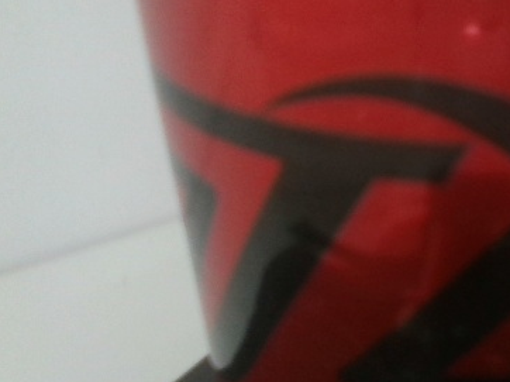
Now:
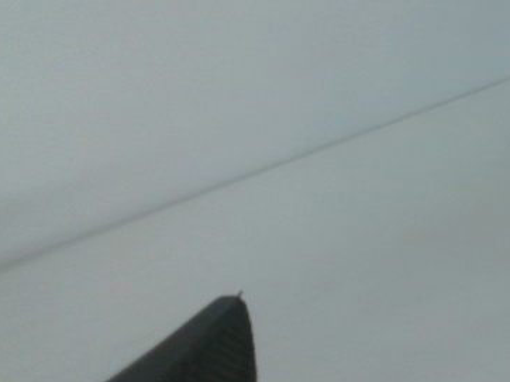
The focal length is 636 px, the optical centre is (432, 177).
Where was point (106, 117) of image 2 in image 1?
out of view
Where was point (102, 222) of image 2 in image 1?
out of view
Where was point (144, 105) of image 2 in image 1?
out of view
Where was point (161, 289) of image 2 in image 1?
out of view
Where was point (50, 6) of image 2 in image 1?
out of view
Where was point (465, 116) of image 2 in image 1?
out of view
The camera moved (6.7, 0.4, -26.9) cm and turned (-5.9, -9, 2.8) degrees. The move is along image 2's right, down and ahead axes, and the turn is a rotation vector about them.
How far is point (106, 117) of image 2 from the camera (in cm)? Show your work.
Match in image 1: out of view, so can't triangulate
Depth ≈ 44.1 cm
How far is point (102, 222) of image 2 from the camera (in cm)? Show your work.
Match in image 1: out of view, so can't triangulate
Depth ≈ 48.7 cm
